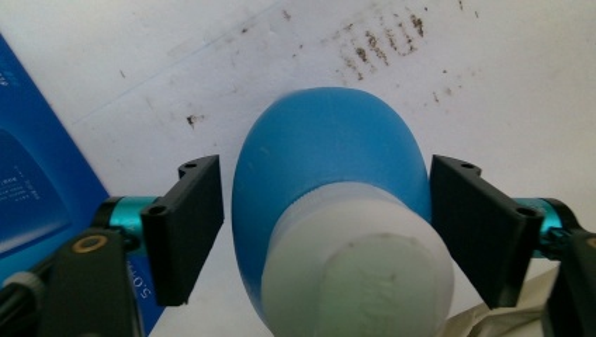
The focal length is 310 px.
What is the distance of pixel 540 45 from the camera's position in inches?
8.94

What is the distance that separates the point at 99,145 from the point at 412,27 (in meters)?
0.249

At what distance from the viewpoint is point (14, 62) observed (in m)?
0.209

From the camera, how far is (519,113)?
0.777 feet

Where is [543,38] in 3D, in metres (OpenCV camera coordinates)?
(0.183, -0.097, 0.226)

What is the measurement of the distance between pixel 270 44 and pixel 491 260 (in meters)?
0.194

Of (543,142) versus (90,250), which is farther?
(543,142)

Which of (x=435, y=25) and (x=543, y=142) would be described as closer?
(x=435, y=25)

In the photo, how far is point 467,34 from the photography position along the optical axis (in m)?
0.223

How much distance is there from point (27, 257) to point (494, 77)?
32.2cm

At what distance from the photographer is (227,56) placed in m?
0.220

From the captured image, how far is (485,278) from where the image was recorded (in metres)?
0.081

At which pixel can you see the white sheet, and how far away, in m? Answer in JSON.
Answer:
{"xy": [175, 42], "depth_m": 0.217}

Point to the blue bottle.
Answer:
(331, 174)

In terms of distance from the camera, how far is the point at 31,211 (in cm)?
16.9

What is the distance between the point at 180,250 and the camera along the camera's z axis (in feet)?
0.250

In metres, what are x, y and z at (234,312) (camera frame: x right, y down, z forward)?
(-0.056, 0.125, 0.264)

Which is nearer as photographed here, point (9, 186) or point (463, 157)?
point (9, 186)

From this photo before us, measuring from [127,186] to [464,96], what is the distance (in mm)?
269
